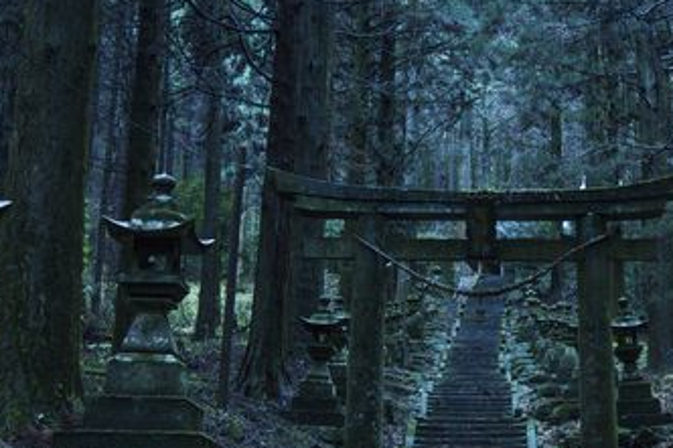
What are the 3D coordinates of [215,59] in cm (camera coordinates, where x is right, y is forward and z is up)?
(-210, 1897, 292)

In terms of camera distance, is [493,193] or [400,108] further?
[400,108]

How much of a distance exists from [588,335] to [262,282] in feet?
14.5

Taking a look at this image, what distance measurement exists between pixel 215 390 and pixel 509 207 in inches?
179

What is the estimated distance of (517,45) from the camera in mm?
29133

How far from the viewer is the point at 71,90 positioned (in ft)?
31.6

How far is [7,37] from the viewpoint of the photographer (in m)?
16.9

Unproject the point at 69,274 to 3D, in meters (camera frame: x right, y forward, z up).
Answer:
(-2.29, 9.41, -0.45)

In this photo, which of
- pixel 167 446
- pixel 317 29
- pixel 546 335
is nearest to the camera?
pixel 167 446

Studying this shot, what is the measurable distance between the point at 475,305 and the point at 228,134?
367 inches

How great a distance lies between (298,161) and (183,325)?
14.0 m

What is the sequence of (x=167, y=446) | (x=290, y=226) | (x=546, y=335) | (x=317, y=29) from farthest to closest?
(x=546, y=335)
(x=317, y=29)
(x=290, y=226)
(x=167, y=446)

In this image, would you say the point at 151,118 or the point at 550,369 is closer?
the point at 151,118

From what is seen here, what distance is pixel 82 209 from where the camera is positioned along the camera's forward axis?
9782mm

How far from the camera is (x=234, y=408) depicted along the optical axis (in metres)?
12.7

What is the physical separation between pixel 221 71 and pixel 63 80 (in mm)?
10587

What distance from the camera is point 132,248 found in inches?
357

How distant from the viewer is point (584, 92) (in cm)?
2724

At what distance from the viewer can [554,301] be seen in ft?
107

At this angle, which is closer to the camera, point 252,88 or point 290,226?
point 290,226

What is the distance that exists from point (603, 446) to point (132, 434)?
581 cm

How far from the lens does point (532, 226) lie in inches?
1510

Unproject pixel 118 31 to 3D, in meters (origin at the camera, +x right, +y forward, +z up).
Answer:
(-4.11, 20.76, 3.69)
